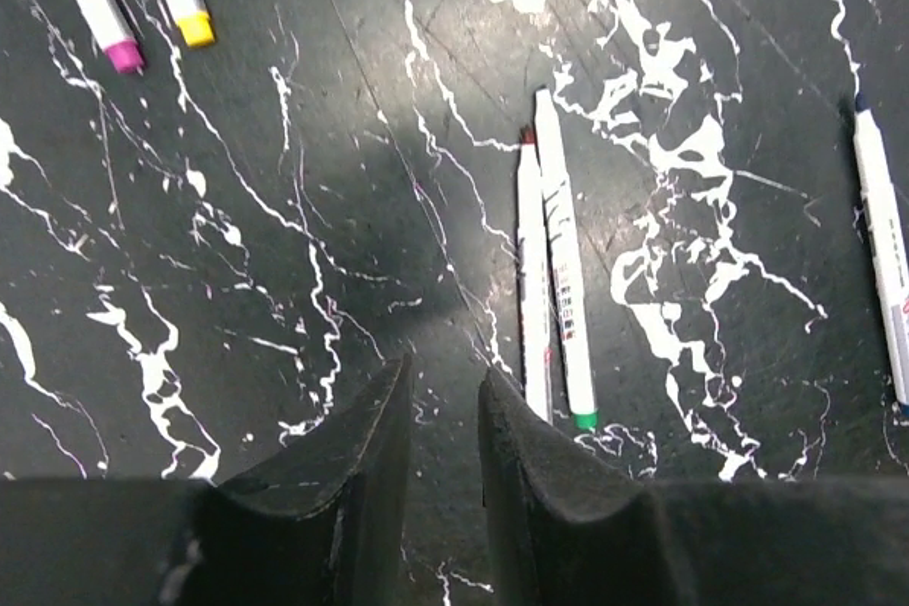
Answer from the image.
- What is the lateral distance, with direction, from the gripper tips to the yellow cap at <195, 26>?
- To be in line with the yellow cap at <195, 26>, the fingertips should slide 8.1 cm left.
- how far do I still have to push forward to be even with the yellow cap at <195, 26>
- The yellow cap at <195, 26> lies ahead of the gripper tips, along the gripper axis, by 10.6 cm.
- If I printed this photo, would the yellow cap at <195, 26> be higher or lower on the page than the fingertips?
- The yellow cap at <195, 26> is higher in the photo.
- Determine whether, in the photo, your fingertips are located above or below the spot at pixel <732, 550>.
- In the photo, the fingertips are above the spot at pixel <732, 550>.
